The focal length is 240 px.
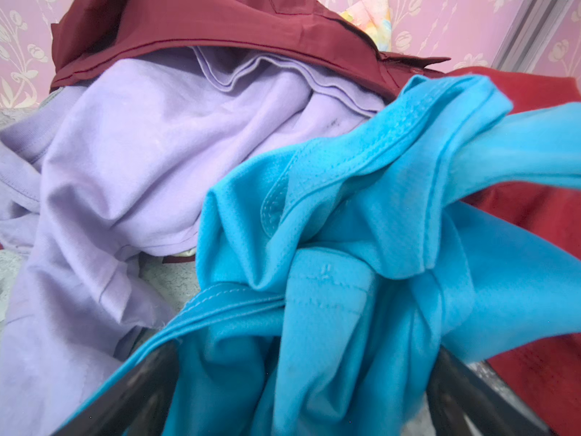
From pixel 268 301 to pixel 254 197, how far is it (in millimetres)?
38

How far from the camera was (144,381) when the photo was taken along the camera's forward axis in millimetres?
76

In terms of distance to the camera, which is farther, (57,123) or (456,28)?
(456,28)

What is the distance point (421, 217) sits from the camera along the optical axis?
0.223 ft

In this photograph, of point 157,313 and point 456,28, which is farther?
point 456,28

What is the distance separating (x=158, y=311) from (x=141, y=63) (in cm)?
14.8

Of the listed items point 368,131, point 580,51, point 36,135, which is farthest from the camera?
point 580,51

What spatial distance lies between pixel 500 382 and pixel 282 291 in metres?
0.154

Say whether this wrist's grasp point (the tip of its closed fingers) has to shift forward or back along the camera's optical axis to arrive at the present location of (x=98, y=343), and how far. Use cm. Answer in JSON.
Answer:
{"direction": "forward", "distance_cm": 3.9}

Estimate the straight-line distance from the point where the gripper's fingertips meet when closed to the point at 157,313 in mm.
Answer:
107

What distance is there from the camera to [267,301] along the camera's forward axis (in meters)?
0.090

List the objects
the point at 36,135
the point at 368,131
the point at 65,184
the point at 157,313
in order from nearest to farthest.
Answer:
the point at 368,131
the point at 65,184
the point at 157,313
the point at 36,135

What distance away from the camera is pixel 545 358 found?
0.139m

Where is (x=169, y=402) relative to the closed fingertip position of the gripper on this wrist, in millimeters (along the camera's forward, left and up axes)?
(-10, 43, -10)

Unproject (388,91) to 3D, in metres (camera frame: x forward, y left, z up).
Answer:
(0.162, -0.067, 0.080)

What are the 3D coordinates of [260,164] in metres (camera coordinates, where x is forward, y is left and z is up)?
(0.099, 0.012, 0.020)

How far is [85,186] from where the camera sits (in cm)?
14.5

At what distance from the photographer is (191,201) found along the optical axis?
0.154 meters

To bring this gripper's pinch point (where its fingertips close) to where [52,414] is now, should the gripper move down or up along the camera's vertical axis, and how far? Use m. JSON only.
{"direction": "down", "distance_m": 0.036}

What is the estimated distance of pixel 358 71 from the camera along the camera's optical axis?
0.156 m

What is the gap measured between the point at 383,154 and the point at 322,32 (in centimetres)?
12.1

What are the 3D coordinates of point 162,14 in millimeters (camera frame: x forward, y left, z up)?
(145, 76, 114)

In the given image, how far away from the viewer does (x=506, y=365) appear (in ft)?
0.475

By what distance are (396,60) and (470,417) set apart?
0.226 m

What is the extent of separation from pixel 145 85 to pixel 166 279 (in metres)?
0.130

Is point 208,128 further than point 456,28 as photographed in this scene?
No

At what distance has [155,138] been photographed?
0.477 feet
